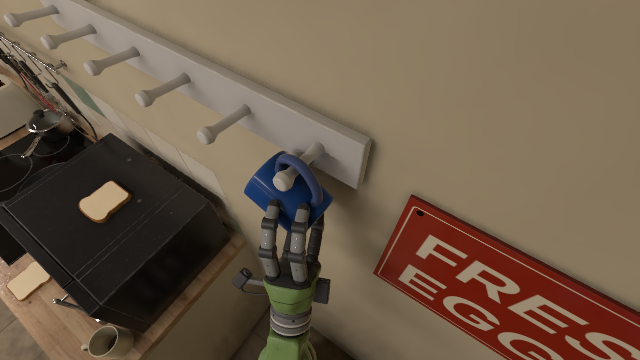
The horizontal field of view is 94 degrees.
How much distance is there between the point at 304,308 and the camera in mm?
405

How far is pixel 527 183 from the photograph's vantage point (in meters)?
0.27

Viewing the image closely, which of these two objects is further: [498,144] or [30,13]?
[30,13]

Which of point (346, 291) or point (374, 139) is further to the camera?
point (346, 291)

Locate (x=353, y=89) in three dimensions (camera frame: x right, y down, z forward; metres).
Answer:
(0.035, -0.094, 0.310)

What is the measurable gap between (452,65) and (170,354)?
1.26m

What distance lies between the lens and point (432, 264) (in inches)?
17.66

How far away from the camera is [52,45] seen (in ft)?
1.64

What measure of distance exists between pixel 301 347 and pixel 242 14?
0.43m

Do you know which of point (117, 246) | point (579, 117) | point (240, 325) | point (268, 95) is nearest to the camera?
point (579, 117)

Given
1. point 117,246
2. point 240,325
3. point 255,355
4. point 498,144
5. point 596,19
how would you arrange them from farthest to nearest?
point 255,355
point 240,325
point 117,246
point 498,144
point 596,19

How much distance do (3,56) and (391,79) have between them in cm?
149.5

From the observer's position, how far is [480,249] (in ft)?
1.18

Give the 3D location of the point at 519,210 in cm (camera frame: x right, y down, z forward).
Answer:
(19.6, 3.0, 29.3)

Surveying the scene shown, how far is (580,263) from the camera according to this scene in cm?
29.5

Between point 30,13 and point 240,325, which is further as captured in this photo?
point 240,325

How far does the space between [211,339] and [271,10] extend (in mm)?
1408

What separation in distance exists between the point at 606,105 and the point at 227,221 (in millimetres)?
1075

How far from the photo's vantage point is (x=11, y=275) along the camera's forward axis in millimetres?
1042

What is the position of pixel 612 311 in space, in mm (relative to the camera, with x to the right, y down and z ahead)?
(298, 134, 305)

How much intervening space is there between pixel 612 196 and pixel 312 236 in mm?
332

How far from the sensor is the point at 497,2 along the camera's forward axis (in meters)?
0.19

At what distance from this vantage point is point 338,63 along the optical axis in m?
0.30
